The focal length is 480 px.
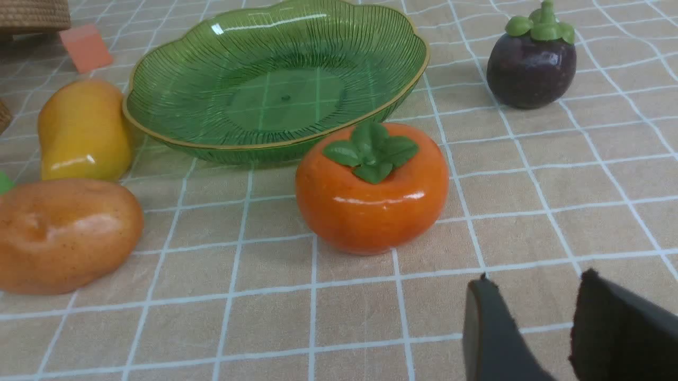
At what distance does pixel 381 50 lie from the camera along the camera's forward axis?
1.461ft

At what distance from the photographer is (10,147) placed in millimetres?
419

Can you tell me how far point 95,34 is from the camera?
0.504 meters

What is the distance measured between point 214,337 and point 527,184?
213 millimetres

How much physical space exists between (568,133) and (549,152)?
0.028 metres

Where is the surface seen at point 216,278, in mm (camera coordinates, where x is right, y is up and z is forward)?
(-78, -47, 285)

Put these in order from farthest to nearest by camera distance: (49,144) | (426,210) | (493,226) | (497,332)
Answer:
1. (49,144)
2. (493,226)
3. (426,210)
4. (497,332)

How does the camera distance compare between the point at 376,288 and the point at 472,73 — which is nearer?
the point at 376,288

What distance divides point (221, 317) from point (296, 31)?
31.5 centimetres

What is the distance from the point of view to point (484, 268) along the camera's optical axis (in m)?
0.269

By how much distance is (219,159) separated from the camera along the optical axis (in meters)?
0.335

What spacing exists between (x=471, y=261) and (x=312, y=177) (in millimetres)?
102

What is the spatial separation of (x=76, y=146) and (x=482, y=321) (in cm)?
32.5

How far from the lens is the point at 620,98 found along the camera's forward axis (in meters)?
0.373

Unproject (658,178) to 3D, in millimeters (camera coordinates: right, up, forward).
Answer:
(195, 13, 305)

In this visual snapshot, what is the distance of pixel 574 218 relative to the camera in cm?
28.9

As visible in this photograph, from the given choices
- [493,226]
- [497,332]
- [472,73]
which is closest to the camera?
[497,332]

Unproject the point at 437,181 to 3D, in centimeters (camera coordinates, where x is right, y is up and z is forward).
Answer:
(4.8, 1.0, 26.1)

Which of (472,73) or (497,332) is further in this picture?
(472,73)

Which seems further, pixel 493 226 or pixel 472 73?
pixel 472 73

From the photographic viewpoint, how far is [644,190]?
0.981 feet

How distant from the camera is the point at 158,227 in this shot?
0.323 m
